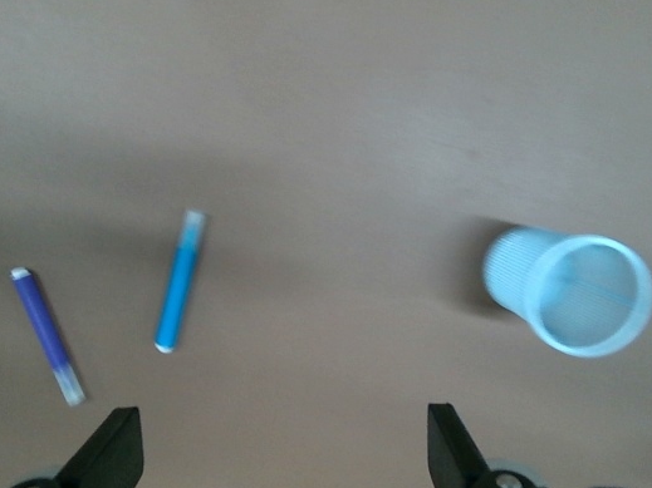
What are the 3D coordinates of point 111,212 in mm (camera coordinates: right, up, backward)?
(-190, 28, -425)

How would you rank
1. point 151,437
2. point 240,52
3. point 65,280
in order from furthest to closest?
point 151,437 → point 65,280 → point 240,52

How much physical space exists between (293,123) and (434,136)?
0.123 metres

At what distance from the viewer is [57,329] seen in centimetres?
44.2

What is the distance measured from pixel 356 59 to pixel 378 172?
0.098 m

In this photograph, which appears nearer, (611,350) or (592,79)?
(611,350)

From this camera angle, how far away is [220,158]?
0.421m

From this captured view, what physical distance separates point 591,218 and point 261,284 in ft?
0.998

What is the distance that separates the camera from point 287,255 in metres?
0.438

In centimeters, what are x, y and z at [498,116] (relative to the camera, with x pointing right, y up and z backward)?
(15.0, 11.2, -42.3)

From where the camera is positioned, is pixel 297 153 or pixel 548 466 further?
pixel 548 466

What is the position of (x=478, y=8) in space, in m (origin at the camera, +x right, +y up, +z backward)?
(0.128, 0.199, -0.407)

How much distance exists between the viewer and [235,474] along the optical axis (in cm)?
47.5

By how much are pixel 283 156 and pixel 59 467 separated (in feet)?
1.217

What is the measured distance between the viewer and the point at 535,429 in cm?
47.8

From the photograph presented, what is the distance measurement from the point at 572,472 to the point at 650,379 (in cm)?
11.9

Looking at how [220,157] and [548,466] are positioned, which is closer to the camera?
[220,157]

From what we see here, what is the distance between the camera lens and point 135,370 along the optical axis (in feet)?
1.483

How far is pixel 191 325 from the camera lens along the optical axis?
44.6cm

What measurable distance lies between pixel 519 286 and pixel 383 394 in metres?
0.172

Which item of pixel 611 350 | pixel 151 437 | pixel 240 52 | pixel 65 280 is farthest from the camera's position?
pixel 151 437

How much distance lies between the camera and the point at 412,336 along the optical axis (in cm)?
45.6

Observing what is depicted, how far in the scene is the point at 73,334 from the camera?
0.443m
